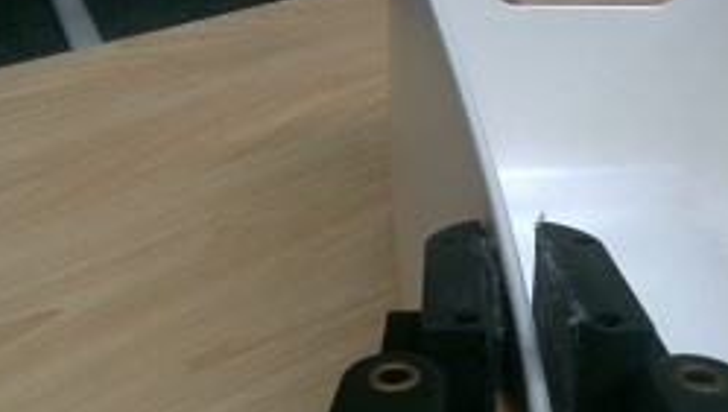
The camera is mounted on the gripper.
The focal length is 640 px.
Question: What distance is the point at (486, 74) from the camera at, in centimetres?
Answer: Roughly 28.2 centimetres.

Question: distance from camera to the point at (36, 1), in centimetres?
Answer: The camera is 176.2 centimetres from the point at (36, 1).

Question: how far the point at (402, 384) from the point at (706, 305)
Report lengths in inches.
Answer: 8.8 inches or so.

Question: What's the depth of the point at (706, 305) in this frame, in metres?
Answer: Estimated at 0.244 metres.

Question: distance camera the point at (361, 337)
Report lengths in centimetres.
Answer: It's about 25.1 centimetres away.

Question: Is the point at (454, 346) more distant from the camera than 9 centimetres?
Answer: no

